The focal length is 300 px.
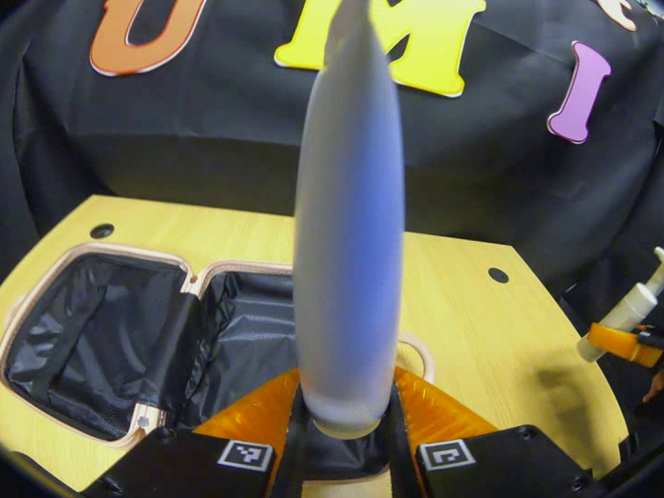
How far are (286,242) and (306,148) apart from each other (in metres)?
0.455

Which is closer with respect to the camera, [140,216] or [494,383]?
[494,383]

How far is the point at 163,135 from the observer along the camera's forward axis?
0.446 metres

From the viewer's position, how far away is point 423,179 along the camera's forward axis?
53.0 cm

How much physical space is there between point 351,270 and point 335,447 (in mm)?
261

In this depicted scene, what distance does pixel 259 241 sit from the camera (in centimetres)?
50.7

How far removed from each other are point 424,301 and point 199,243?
394 millimetres

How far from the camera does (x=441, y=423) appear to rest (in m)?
0.079

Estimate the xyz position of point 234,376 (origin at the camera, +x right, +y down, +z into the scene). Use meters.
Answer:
(-0.107, 0.155, 0.272)

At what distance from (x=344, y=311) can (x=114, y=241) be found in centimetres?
52.1

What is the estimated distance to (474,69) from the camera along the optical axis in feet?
1.241

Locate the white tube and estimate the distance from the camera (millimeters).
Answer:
(349, 260), 70 millimeters

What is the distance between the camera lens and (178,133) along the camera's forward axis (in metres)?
0.447

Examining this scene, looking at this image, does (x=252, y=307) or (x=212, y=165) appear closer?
(x=252, y=307)

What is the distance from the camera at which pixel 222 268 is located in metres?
0.344

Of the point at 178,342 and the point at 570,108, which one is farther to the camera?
the point at 570,108

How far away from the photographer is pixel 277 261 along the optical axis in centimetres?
47.2

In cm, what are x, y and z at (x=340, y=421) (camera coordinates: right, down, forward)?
(0.2, 7.4, 9.2)

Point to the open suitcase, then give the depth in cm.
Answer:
[135, 342], 23.5 cm

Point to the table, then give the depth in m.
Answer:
(492, 333), 0.402 m
